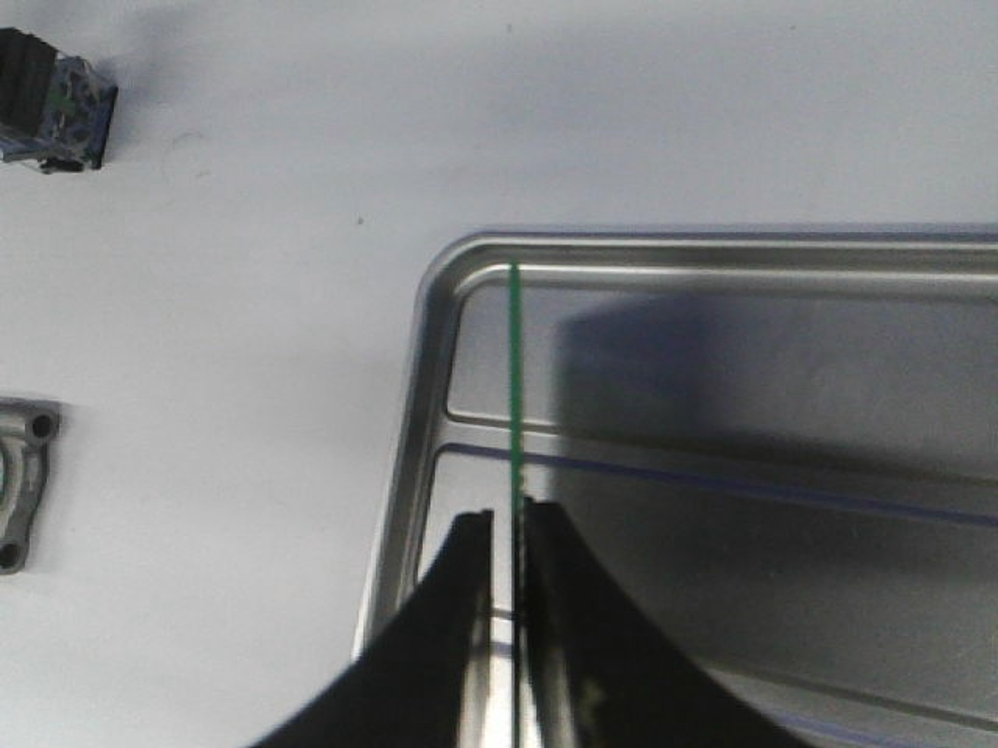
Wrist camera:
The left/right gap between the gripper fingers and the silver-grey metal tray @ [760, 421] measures 5 centimeters to the right.
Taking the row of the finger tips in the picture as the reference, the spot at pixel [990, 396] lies above it.
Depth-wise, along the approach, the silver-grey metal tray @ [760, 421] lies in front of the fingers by 6 centimeters.
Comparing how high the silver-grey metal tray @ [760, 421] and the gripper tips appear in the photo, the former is higher.
